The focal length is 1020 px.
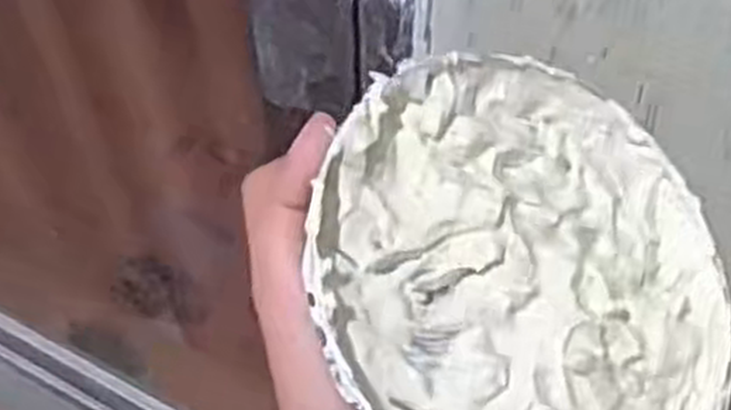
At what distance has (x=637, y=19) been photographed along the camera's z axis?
16.34 inches

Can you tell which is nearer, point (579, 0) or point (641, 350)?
point (641, 350)

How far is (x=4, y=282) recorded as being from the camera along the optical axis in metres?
1.548

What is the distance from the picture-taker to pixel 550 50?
1.469ft

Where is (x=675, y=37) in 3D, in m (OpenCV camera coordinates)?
(0.123, -0.066, 0.411)

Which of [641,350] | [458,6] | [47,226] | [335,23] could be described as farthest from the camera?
[47,226]

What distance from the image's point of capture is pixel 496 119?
347 millimetres

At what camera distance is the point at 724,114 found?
0.424 m

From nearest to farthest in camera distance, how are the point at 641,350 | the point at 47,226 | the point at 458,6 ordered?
the point at 641,350 < the point at 458,6 < the point at 47,226

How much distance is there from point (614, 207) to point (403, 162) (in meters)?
0.084

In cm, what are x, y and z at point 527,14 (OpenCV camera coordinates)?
(6.9, -8.1, 44.2)

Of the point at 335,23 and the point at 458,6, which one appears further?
the point at 335,23

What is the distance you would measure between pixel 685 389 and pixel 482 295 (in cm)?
7.9

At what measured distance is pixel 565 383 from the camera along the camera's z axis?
1.017ft

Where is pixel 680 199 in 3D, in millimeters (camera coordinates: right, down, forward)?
(110, -2, 359)

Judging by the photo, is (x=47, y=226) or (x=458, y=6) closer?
(x=458, y=6)

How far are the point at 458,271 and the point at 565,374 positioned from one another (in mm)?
45

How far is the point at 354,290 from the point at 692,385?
4.84 inches

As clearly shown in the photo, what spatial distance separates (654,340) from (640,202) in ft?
0.170

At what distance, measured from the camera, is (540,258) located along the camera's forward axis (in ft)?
1.080

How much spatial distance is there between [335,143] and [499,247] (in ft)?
0.206

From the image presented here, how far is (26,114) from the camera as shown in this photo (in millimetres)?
1440

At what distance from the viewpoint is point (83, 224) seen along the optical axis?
1.569 metres
